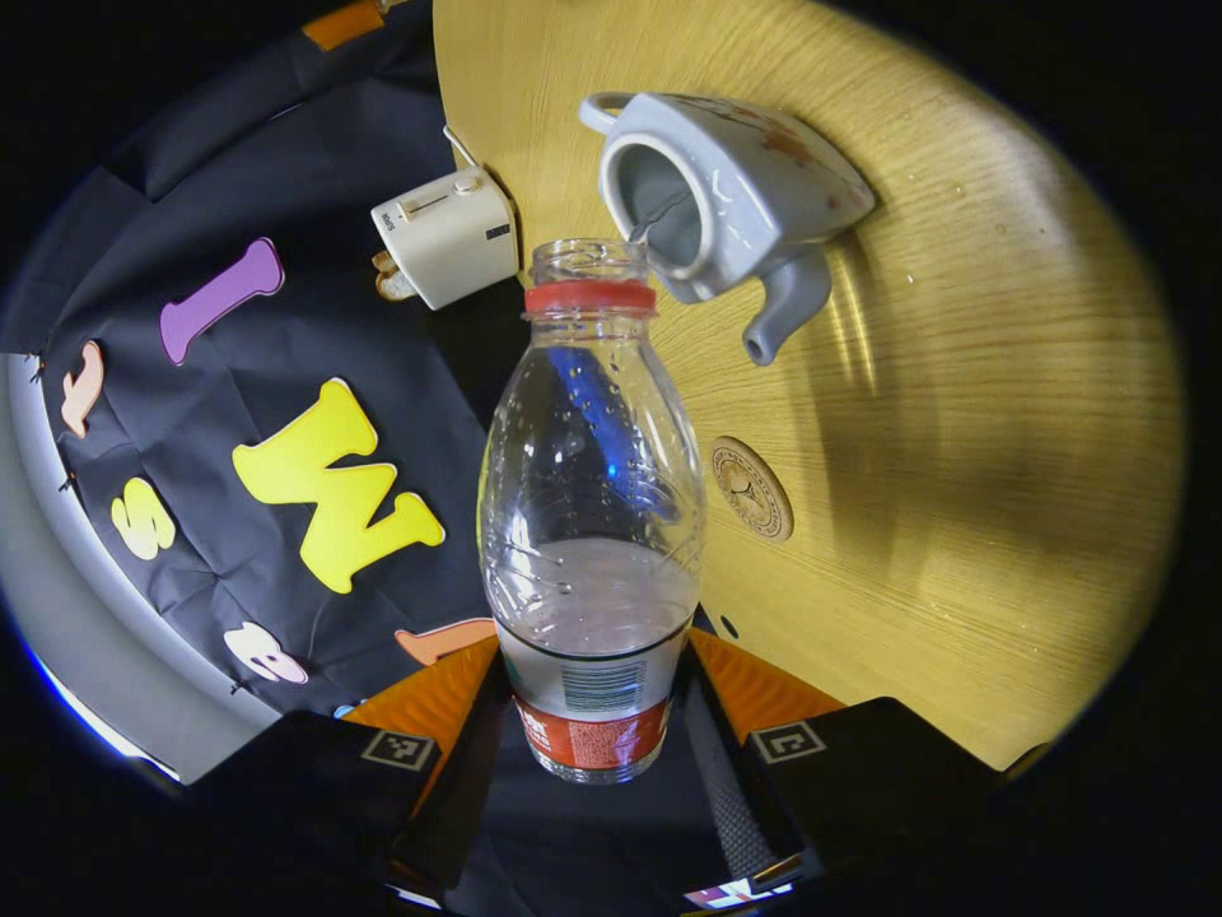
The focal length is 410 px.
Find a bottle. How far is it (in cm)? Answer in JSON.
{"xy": [593, 510], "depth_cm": 8.4}
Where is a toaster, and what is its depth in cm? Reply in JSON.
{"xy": [447, 236], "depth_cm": 33.4}
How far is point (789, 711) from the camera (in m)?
0.074
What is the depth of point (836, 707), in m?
0.071
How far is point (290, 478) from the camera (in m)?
0.580
